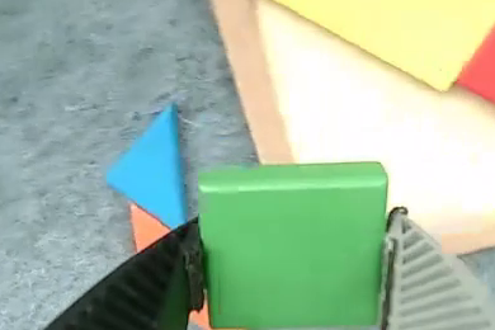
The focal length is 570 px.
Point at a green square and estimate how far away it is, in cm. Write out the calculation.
Location: (293, 234)
Edges: (204, 248), (383, 243)
Size in the image = √((383 - 204)² + (248 - 243)²) = 179 px
Actual size ≈ 3.9 cm
Depth = focal length · actual size / size in the image = 570 · 3.9 / 179 = 12.4 cm
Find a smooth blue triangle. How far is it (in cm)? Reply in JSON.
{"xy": [146, 174], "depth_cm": 18.6}
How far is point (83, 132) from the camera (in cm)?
19.0
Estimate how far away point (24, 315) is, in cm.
22.0
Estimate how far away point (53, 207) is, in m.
0.202
